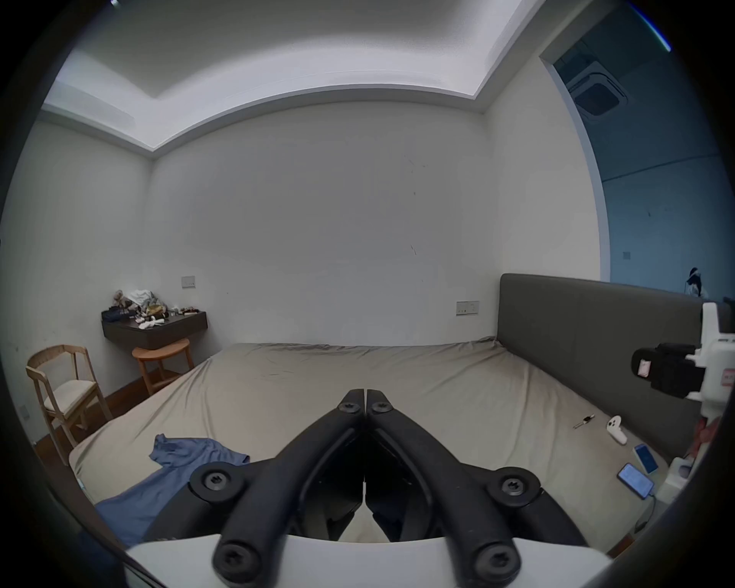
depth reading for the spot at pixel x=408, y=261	1.40 m
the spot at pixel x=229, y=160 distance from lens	1.31 m
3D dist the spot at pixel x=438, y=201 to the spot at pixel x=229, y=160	1.67 m
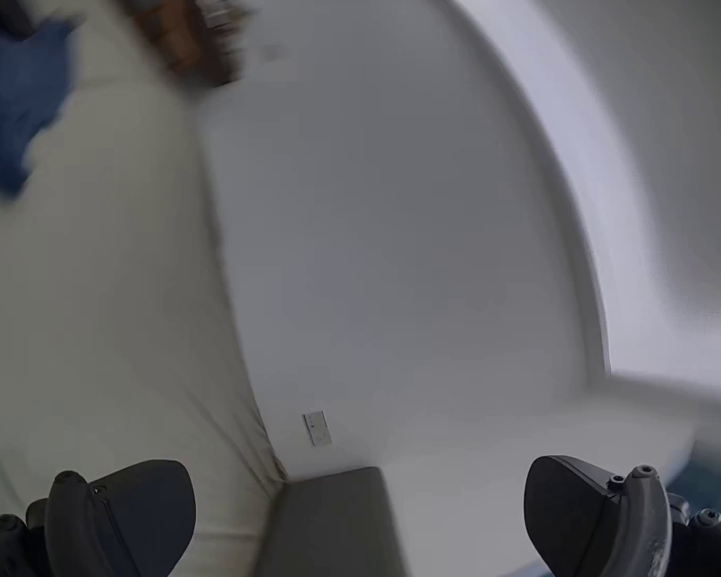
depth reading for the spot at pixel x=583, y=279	1.41 m
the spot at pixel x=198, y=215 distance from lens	1.05 m
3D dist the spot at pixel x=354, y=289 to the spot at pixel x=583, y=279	1.33 m
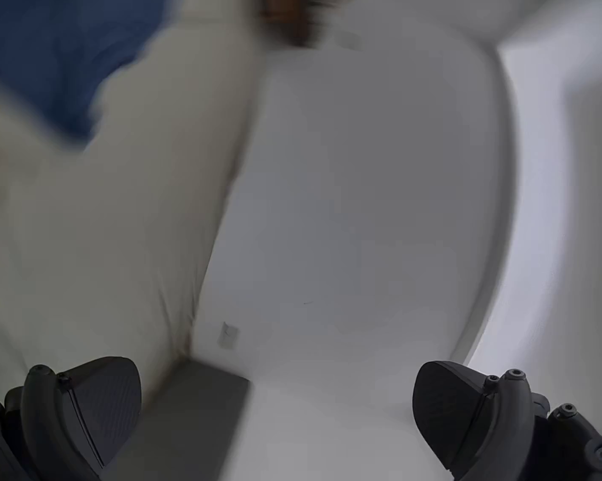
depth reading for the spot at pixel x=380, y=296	1.43 m
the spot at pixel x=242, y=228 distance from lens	1.37 m
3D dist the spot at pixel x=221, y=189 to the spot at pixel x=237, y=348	1.00 m
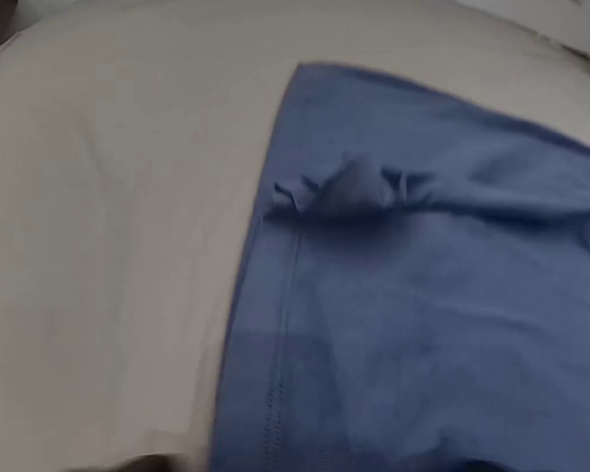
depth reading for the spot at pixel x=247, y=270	0.15 m
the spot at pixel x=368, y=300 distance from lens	0.16 m
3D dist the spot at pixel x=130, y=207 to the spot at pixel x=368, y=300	0.14 m
